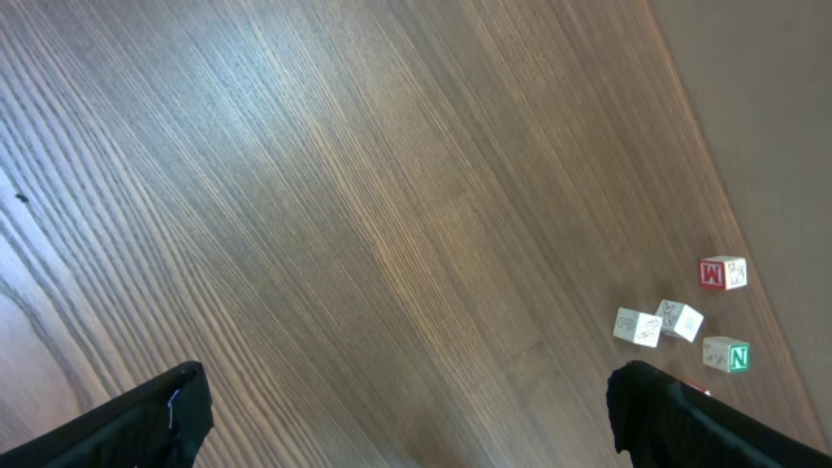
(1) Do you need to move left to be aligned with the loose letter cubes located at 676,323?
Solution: no
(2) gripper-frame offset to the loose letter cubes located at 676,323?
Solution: right 26.1 cm, down 19.3 cm, forward 27.0 cm
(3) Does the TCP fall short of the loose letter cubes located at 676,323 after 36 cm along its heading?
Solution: no
